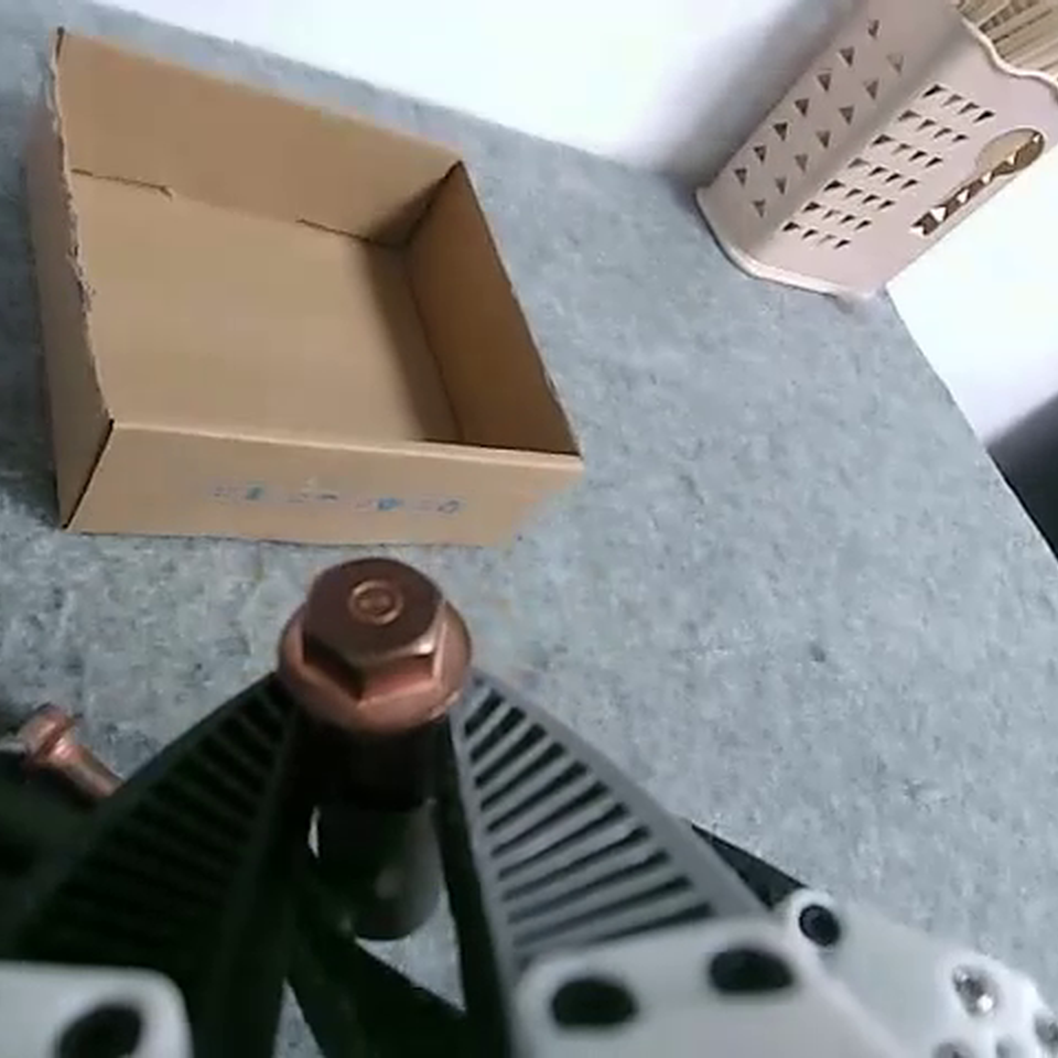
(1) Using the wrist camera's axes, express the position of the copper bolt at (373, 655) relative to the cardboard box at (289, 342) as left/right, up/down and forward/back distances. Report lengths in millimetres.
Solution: right 38 mm / down 79 mm / back 243 mm
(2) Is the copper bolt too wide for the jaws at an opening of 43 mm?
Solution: no
